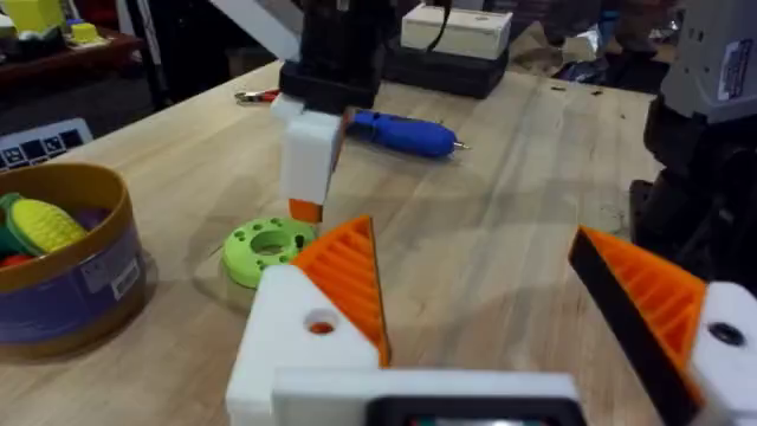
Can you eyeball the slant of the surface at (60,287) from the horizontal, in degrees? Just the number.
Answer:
87
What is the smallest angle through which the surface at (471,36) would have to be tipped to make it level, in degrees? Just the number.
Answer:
89
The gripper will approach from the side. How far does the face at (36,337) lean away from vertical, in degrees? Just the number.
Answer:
5
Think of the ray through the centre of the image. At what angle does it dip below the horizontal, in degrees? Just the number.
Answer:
36
